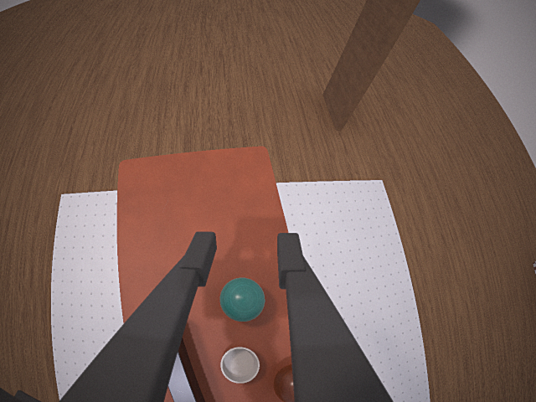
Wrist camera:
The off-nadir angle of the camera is 28 deg.
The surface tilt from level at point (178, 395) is 0 deg.
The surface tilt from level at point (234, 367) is 0 deg.
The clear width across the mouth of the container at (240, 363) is 44 mm.
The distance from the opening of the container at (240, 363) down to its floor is 21 mm.
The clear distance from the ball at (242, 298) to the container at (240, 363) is 33 mm.
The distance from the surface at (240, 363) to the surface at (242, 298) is 102 mm.
